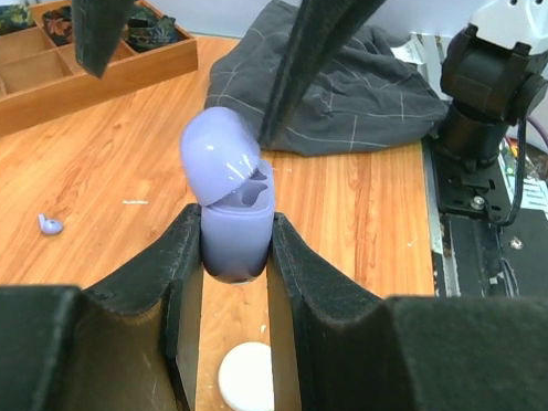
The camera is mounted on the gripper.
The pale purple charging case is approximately 22 mm in width.
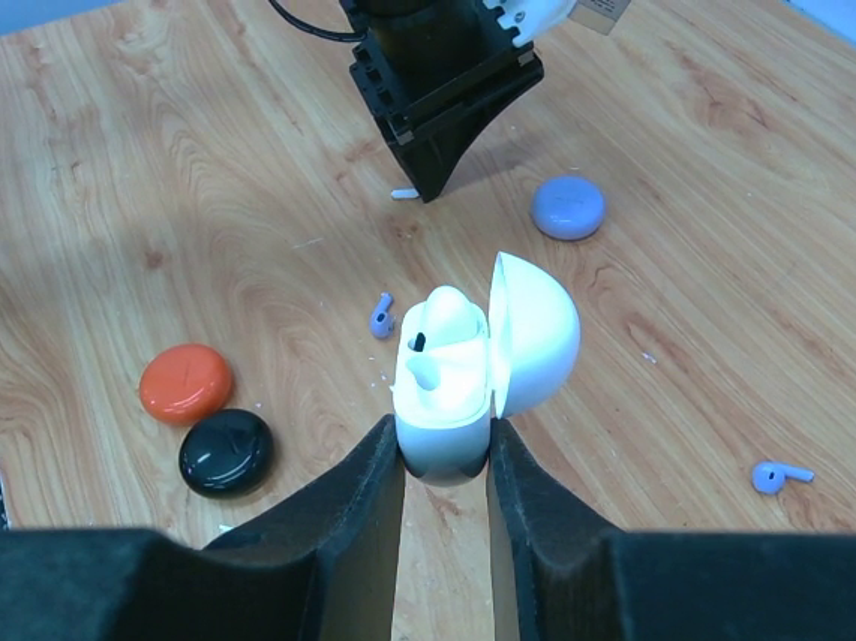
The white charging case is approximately 48 mm in width.
